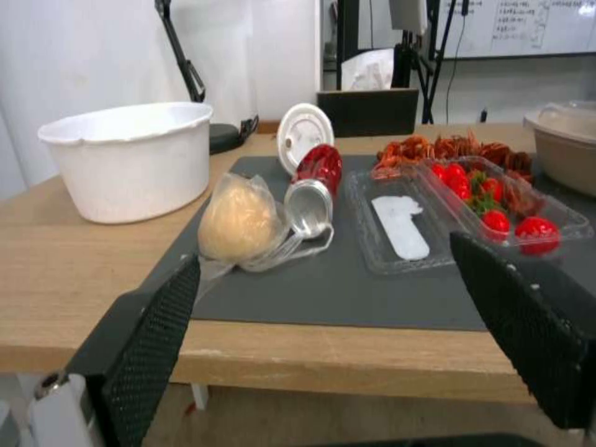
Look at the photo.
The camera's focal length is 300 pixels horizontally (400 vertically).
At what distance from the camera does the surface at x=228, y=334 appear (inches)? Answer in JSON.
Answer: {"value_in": 9.5}
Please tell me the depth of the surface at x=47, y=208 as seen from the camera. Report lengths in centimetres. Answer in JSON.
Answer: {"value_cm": 46.0}
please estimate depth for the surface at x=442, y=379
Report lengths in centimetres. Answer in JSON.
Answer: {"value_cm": 20.3}
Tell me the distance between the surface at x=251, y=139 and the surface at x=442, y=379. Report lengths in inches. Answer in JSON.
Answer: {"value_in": 24.8}
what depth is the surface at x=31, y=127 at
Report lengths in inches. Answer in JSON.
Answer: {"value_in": 34.4}
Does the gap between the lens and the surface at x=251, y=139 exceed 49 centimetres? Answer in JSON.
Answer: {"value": true}
